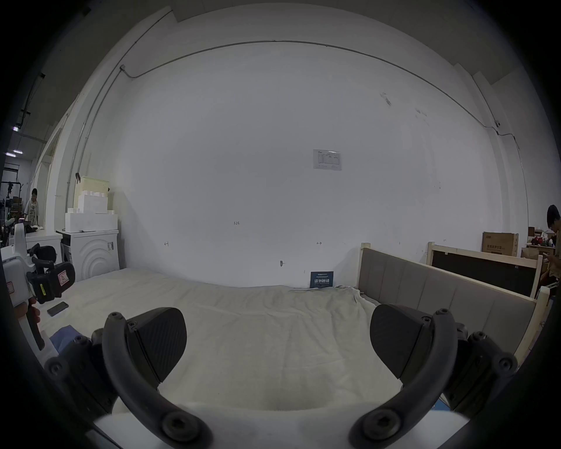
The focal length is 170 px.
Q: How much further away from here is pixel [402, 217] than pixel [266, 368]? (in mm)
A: 793
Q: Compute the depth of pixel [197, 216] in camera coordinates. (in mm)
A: 1196
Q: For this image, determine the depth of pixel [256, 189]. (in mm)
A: 1195
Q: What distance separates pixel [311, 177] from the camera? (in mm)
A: 1194
